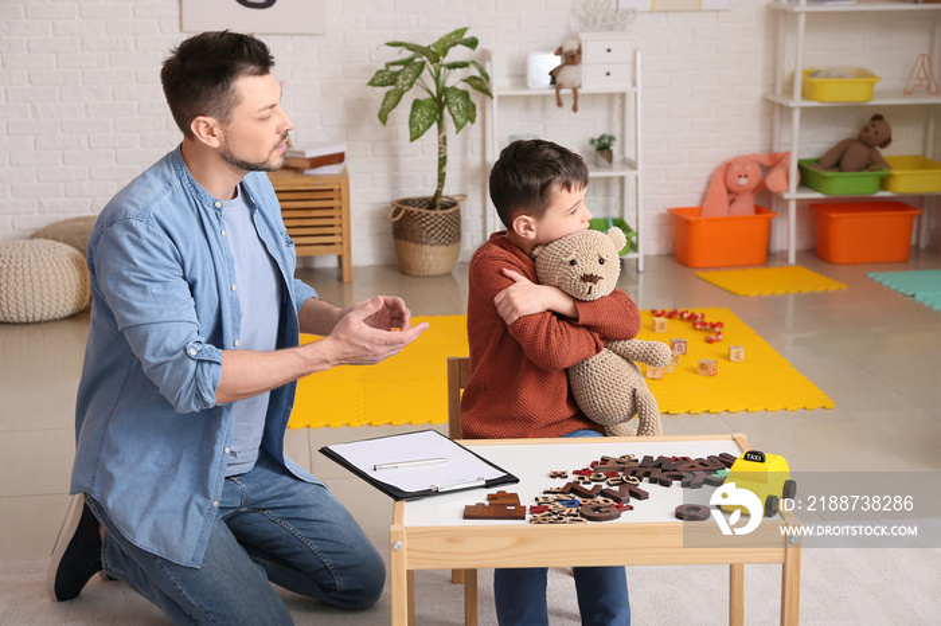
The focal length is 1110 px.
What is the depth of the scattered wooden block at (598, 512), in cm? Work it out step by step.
Edges: (579, 512), (621, 512)
Physical span ≈ 5.7 cm
Span in the image = 621 - 579 = 42 px
Depth = focal length * physical span / span in the image = 1110 * 5.7 / 42 = 150.6 cm
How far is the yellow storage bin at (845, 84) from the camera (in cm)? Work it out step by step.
Edges: (802, 79), (880, 79)
Physical span ≈ 34.7 cm
Span in the image = 880 - 802 = 78 px
Depth = focal length * physical span / span in the image = 1110 * 34.7 / 78 = 493.8 cm
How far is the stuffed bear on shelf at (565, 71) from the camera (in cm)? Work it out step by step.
Edges: (576, 39), (572, 110)
Physical span ≈ 31.1 cm
Span in the image = sqrt((576 - 572)^2 + (110 - 39)^2) = 71 px
Depth = focal length * physical span / span in the image = 1110 * 31.1 / 71 = 486.2 cm
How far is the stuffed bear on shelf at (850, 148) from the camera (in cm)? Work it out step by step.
Edges: (820, 167), (884, 118)
Physical span ≈ 37.4 cm
Span in the image = sqrt((884 - 820)^2 + (167 - 118)^2) = 81 px
Depth = focal length * physical span / span in the image = 1110 * 37.4 / 81 = 512.5 cm
